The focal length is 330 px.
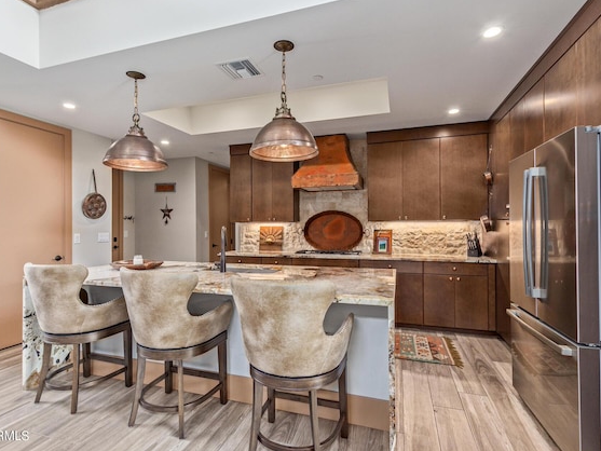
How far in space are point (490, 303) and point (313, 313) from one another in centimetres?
309

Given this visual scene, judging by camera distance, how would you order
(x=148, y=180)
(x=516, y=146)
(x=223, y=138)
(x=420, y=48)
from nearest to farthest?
(x=420, y=48) < (x=516, y=146) < (x=223, y=138) < (x=148, y=180)

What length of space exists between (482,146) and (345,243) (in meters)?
2.15

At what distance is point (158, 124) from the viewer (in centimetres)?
414

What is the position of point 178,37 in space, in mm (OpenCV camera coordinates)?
(-818, -1263, 2197)

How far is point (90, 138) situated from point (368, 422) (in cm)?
478

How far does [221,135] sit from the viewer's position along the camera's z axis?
15.2 ft

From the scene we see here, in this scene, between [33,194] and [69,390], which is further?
[33,194]

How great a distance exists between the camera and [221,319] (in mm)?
2162

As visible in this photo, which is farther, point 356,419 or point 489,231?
point 489,231

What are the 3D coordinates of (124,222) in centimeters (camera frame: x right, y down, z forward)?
(-316, -5, 588)

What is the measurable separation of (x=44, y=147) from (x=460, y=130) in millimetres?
5083

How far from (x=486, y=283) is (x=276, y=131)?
309cm

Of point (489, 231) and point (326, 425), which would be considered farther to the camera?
point (489, 231)

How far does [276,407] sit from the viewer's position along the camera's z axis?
234 centimetres

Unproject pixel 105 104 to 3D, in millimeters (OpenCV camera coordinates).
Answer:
(-2037, -1265, 3410)

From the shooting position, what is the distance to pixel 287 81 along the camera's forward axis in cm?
294

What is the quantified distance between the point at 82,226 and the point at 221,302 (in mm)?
3083

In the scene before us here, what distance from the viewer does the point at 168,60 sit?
8.31ft

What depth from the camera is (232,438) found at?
2011 mm

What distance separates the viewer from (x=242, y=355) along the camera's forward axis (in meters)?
2.43

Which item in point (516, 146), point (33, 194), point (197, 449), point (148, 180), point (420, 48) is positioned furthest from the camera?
point (148, 180)

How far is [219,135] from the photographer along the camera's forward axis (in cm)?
463
